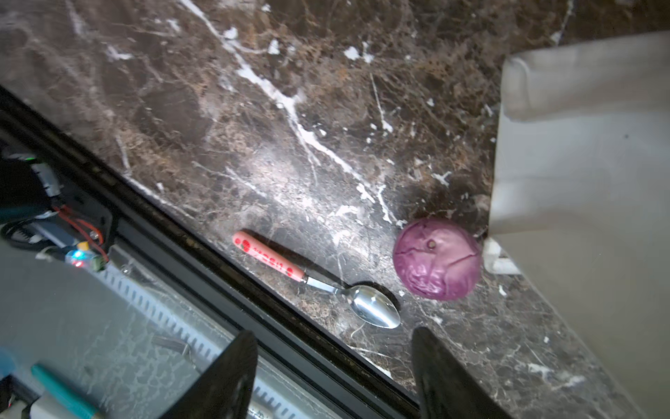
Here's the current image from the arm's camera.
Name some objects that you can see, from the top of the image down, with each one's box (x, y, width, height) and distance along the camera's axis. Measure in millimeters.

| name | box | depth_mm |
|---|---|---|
| purple cabbage | [393, 219, 89, 81] | 155 |
| spoon with pink handle | [232, 231, 168, 98] | 213 |
| white plastic object | [482, 237, 39, 38] | 188 |

